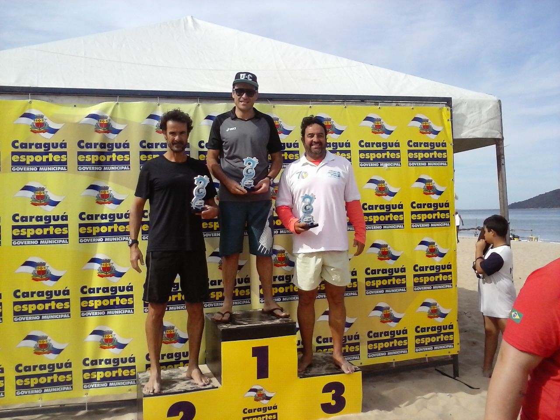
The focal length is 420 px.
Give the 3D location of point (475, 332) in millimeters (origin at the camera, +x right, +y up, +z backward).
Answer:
(2394, -1501, -5137)

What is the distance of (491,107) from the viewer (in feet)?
13.7

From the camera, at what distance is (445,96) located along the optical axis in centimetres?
438

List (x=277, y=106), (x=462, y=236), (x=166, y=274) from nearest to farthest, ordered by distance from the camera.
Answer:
1. (x=166, y=274)
2. (x=277, y=106)
3. (x=462, y=236)

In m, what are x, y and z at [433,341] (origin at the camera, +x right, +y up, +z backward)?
(1.45, -1.25, -3.98)

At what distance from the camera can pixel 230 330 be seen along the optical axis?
287 centimetres

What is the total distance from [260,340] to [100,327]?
1.34 metres

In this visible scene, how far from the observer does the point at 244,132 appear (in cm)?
319

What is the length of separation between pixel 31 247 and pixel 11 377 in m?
0.98

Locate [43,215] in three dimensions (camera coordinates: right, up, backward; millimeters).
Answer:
(-1825, -39, -3248)

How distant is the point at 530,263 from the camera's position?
415 inches

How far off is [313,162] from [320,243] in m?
0.64

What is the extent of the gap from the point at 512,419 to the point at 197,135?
9.98 ft

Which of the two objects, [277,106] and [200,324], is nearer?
[200,324]

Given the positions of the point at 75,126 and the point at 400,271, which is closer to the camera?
the point at 75,126

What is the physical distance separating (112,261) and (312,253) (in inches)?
62.6

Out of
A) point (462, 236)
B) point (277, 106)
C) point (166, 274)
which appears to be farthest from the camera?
point (462, 236)

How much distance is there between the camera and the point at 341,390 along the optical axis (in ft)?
10.1

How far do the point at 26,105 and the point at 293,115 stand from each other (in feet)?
7.00

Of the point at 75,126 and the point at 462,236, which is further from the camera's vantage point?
the point at 462,236

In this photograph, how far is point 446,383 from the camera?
12.5 feet

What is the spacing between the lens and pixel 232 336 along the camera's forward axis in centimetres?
287

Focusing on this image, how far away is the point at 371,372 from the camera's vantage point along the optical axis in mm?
3908
